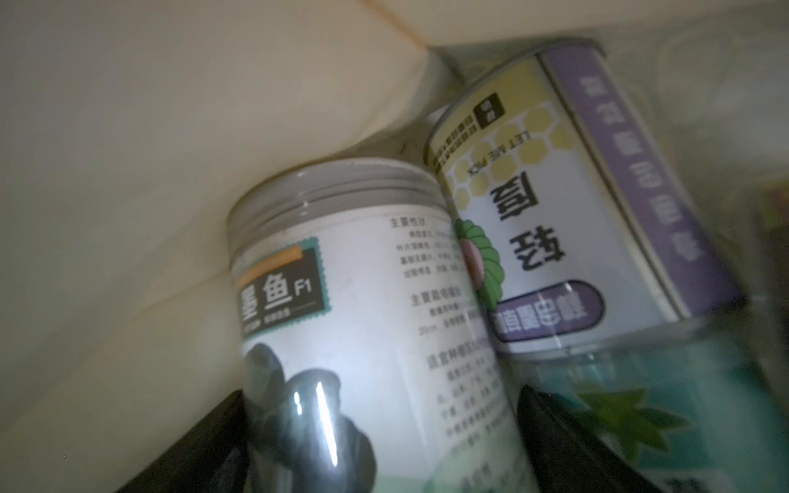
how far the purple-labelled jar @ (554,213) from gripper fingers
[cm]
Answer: Something like 8 cm.
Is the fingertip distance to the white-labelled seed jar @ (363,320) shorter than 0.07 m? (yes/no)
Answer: yes
